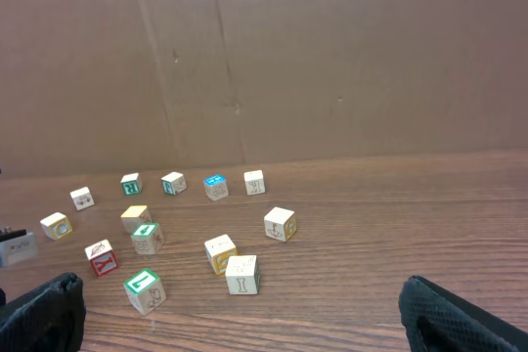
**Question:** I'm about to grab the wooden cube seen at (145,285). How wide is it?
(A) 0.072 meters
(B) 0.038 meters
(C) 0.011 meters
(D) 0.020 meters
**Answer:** B

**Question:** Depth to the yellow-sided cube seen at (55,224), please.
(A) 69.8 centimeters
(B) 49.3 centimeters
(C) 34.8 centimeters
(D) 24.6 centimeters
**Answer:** B

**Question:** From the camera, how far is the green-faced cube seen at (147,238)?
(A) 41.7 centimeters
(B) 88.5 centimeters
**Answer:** A

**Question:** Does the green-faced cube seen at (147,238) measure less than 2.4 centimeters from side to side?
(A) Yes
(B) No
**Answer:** B

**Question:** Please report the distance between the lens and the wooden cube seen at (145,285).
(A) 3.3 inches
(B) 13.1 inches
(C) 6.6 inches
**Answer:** B

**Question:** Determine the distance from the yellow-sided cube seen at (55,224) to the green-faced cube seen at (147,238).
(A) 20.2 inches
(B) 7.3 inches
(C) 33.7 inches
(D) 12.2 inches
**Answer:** B

